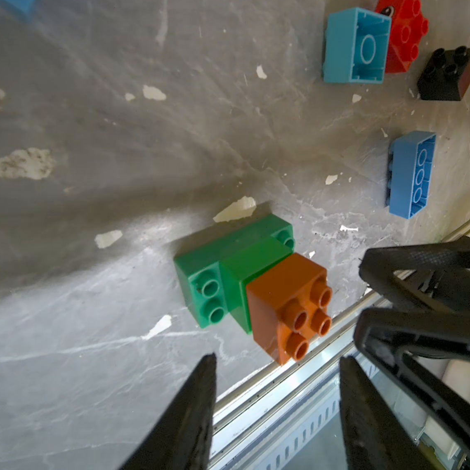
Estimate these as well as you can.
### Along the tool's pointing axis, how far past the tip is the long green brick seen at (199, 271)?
The long green brick seen at (199, 271) is 4.0cm ahead.

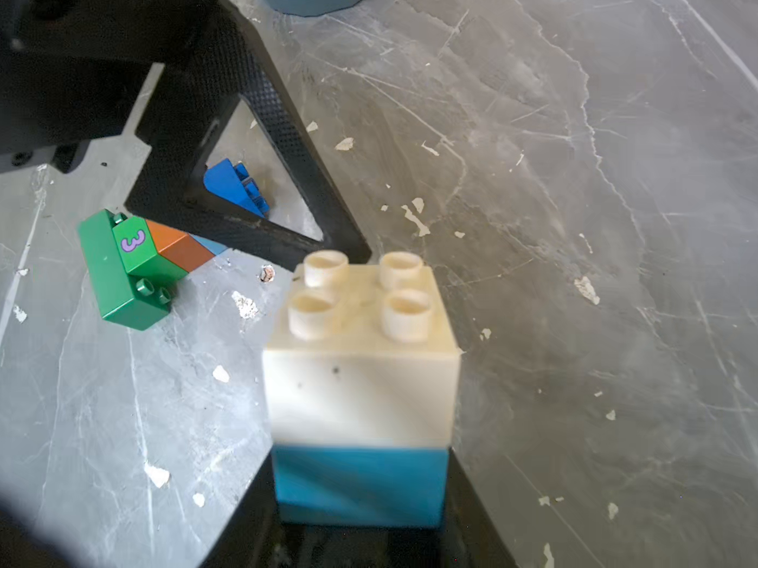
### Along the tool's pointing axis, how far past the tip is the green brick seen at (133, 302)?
The green brick seen at (133, 302) is 9.8cm ahead.

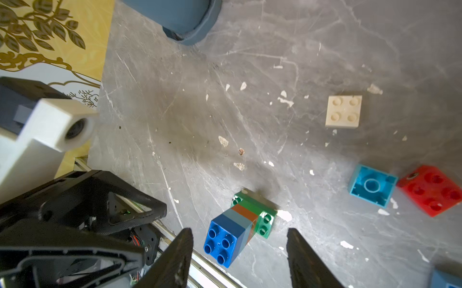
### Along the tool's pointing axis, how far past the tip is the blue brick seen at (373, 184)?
The blue brick seen at (373, 184) is 7.3cm ahead.

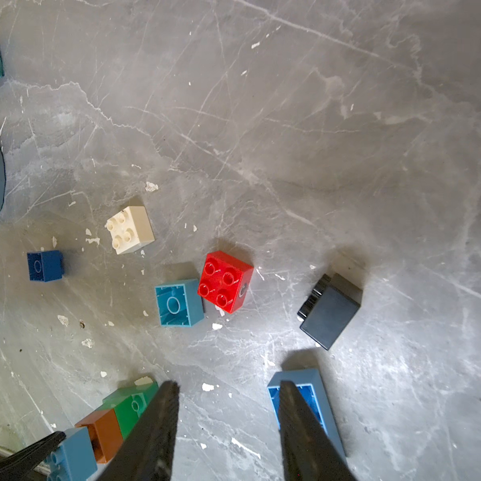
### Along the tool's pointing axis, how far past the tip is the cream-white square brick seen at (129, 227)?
The cream-white square brick seen at (129, 227) is 15.4cm ahead.

